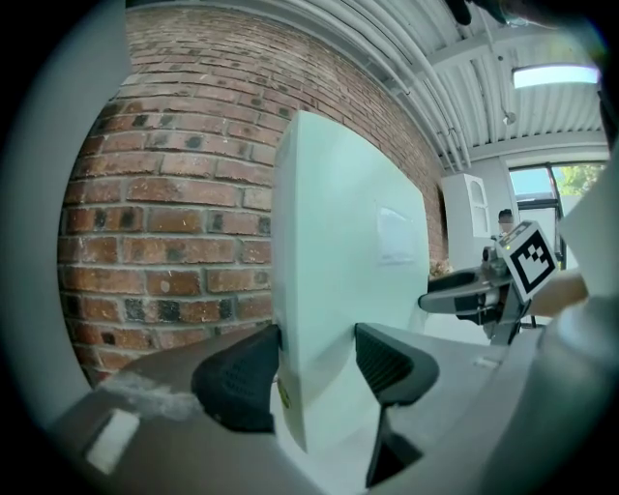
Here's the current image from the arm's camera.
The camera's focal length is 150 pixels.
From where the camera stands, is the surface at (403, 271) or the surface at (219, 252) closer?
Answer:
The surface at (403, 271) is in front.
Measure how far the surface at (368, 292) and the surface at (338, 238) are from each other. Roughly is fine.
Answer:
5 cm
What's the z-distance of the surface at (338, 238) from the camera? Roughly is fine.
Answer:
That's 9 cm.
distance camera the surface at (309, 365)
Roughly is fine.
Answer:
I'd say 7 cm.
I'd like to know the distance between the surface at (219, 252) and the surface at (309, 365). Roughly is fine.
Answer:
Just about 26 cm.
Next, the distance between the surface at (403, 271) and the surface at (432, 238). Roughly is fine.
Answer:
121 cm or so.
